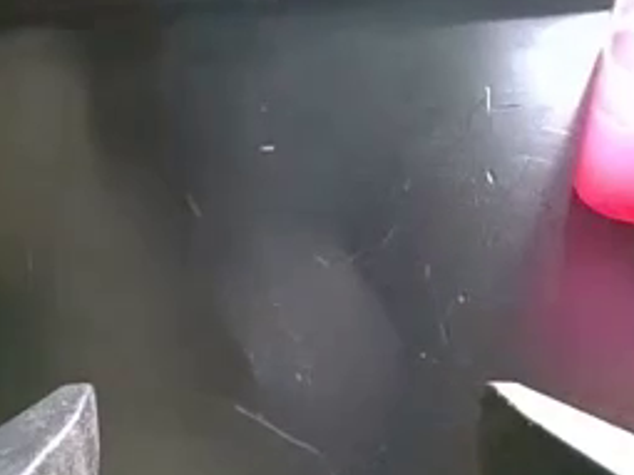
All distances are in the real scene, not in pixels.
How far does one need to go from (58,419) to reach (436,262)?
249 millimetres

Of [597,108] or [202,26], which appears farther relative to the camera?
[202,26]

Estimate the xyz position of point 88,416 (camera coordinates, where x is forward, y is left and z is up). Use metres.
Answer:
(0.095, 0.028, -0.022)

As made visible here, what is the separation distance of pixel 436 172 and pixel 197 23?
17.0cm

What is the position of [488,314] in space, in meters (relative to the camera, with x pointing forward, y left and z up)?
(0.307, -0.062, -0.029)

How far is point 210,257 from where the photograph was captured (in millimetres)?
318

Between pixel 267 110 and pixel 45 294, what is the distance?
0.149 metres

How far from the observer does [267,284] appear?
0.308 metres

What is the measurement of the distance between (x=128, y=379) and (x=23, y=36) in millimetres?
244

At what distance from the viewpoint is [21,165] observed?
351mm

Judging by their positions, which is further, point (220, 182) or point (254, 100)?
point (254, 100)

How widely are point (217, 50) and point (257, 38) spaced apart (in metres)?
0.025

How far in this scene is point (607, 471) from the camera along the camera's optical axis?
0.261 ft

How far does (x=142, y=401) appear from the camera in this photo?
0.869 ft

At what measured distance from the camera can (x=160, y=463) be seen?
9.80 inches

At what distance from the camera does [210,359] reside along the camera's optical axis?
0.280 meters

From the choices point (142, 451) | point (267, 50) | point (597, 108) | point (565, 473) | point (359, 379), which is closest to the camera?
point (565, 473)

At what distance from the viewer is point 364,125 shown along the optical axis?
38.7 centimetres

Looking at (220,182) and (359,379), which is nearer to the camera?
(359,379)

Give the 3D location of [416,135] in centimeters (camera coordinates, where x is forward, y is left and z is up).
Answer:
(38.5, -4.5, 4.7)

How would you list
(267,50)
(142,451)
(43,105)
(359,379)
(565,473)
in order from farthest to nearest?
(267,50), (43,105), (359,379), (142,451), (565,473)

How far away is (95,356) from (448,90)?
228 mm

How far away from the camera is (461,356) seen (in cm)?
29.1
